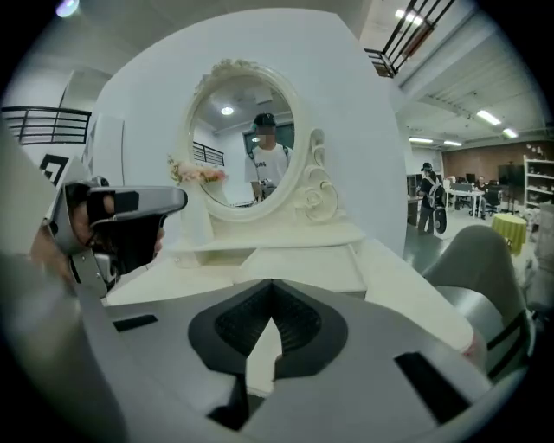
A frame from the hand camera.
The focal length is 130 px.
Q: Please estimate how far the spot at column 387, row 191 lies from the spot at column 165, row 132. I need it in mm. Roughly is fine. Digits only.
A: 1021
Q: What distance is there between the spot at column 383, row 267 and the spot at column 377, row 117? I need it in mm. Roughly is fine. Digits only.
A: 518
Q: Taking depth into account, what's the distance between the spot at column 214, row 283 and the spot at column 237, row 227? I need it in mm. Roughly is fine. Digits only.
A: 220
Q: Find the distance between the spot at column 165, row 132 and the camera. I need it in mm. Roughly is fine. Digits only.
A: 467
